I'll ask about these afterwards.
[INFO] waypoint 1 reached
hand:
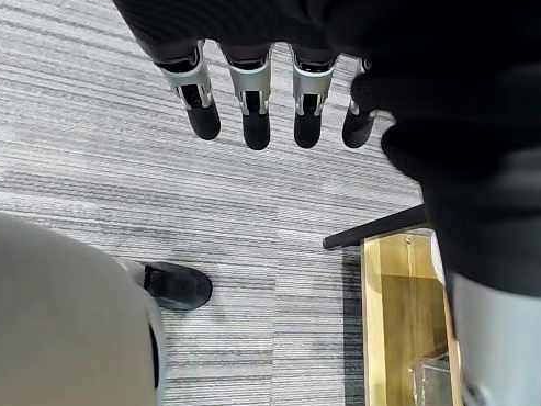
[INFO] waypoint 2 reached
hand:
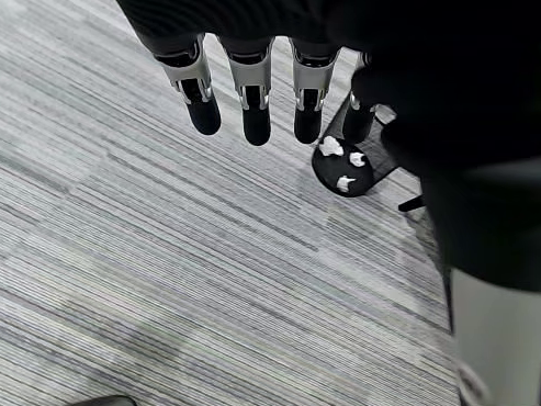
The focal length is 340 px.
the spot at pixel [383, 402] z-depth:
0.625 m
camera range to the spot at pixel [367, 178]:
0.830 m
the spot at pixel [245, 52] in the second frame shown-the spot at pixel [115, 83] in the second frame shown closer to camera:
the spot at pixel [245, 52] in the second frame shown
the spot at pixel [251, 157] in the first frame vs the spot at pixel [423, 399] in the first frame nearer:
the spot at pixel [423, 399] in the first frame
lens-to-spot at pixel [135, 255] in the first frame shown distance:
0.560 m
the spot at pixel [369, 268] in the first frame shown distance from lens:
0.594 m
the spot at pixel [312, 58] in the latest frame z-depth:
0.143 m
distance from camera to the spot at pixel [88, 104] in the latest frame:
0.692 m
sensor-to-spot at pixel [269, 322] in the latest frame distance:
0.623 m
